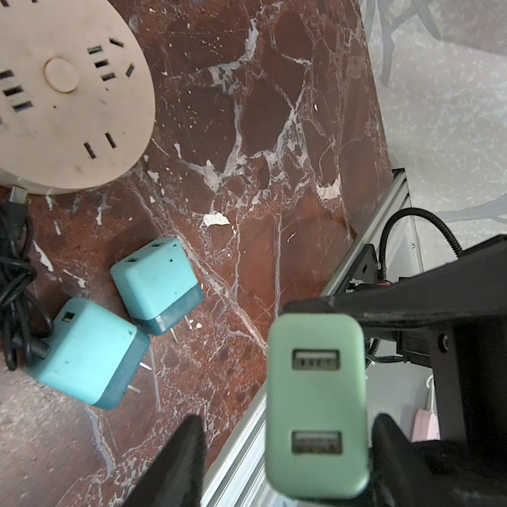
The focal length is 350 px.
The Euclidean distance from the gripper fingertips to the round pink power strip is 18 centimeters.
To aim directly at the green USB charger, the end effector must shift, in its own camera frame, up.
